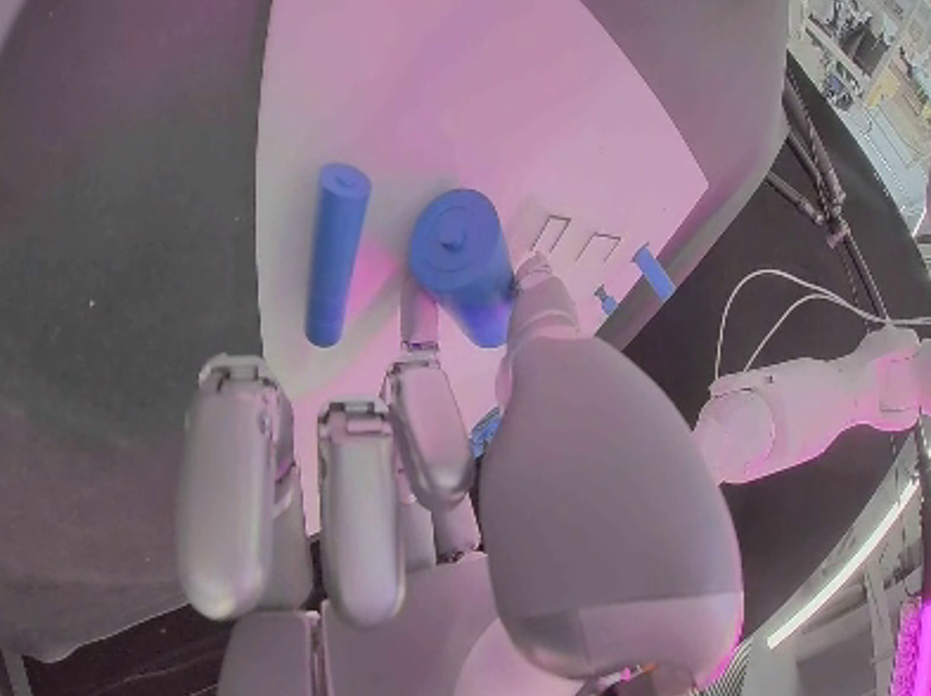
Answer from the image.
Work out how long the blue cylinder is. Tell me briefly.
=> The longest measurement of the blue cylinder is around 48 millimetres.
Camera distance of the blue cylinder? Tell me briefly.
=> The blue cylinder has a depth from the camera of 79 millimetres.
